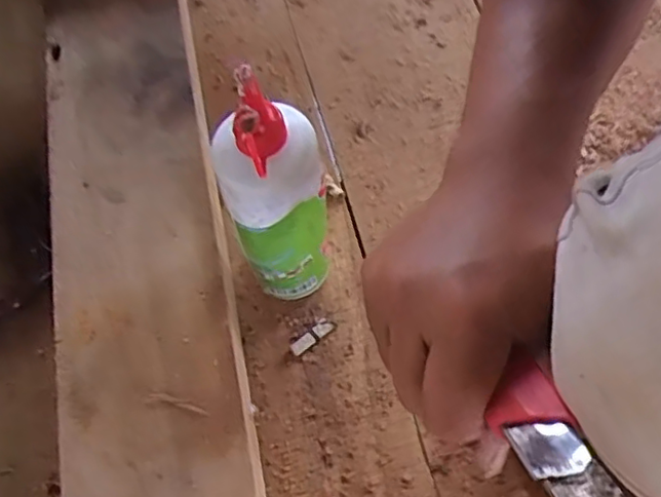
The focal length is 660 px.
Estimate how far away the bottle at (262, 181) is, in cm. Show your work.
Endpoints: (241, 63), (303, 297)
Physical span ≈ 16.7 cm
Span in pixels = √((303 − 241)² + (297 − 63)²) = 242 px
Depth = focal length × physical span / span in pixels = 660 × 16.7 / 242 = 45.5 cm
